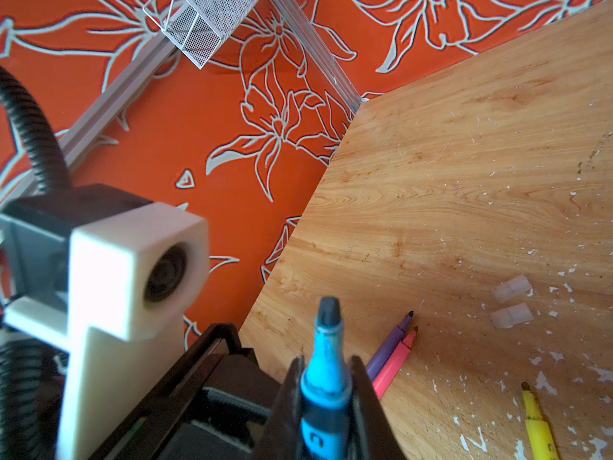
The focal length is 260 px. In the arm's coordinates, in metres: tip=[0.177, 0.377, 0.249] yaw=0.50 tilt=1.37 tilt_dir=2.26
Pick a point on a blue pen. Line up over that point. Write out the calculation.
Blue pen: pixel (328, 394)
Where the gripper would land: (518, 451)
Offset right in the image ≈ 0.016 m, after correcting for the viewing angle (in raw pixels, the point is left of the landing spot)
Offset up in the image ≈ -0.013 m, after correcting for the viewing angle (in raw pixels, the point is above the landing spot)
Image right, in the arm's axes = (cos(yaw), sin(yaw)) = (cos(0.50), sin(0.50)) = (0.878, 0.479)
Image up, in the arm's axes = (-sin(yaw), cos(yaw)) = (-0.479, 0.878)
Move = offset right * image right + offset up * image up = 0.016 * (0.878, 0.479) + (-0.013) * (-0.479, 0.878) = (0.020, -0.004) m
Target = tip + move = (0.177, 0.377) + (0.020, -0.004) = (0.197, 0.373) m
Length of the move = sqrt(0.020^2 + (-0.004)^2) = 0.02040 m
Lined up before the move (within 0.02 m)? 0.02040 >= 0.02, so no
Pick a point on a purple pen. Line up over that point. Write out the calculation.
Purple pen: pixel (391, 342)
Where the gripper would land: (518, 451)
Offset right in the image ≈ -0.087 m
Offset up in the image ≈ 0.106 m
Image right, in the arm's axes = (cos(yaw), sin(yaw)) = (cos(0.50), sin(0.50)) = (0.878, 0.479)
Image up, in the arm's axes = (-sin(yaw), cos(yaw)) = (-0.479, 0.878)
Move = offset right * image right + offset up * image up = -0.087 * (0.878, 0.479) + 0.106 * (-0.479, 0.878) = (-0.127, 0.051) m
Target = tip + move = (0.177, 0.377) + (-0.127, 0.051) = (0.050, 0.428) m
Length of the move = sqrt((-0.127)^2 + 0.051^2) = 0.137 m
Lined up before the move (within 0.02 m)? 0.137 >= 0.02, so no
